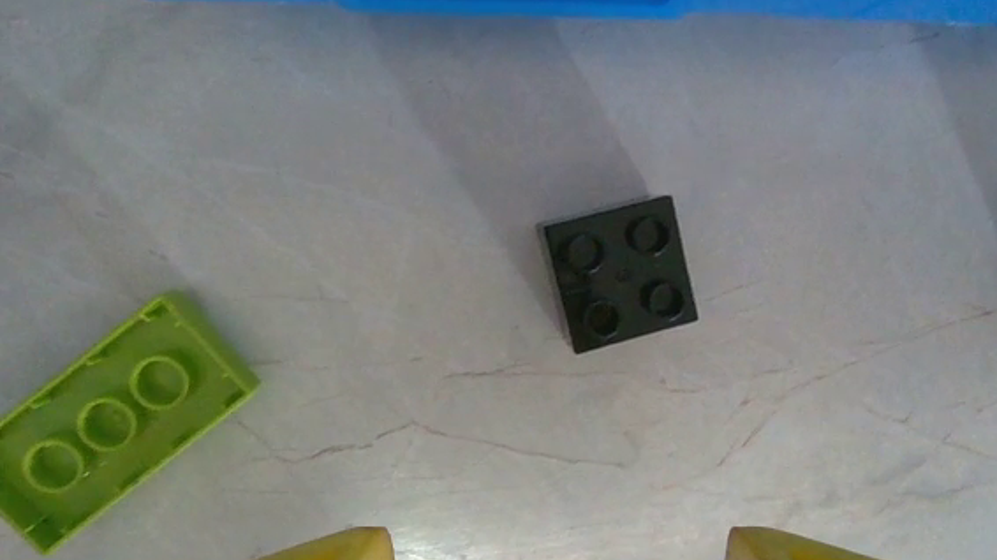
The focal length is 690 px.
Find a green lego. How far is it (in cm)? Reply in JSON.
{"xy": [115, 416], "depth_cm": 16.4}
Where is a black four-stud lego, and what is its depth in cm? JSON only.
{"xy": [620, 272], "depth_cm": 16.6}
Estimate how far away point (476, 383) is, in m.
0.184
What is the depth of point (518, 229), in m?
0.180
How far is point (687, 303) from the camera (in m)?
0.167
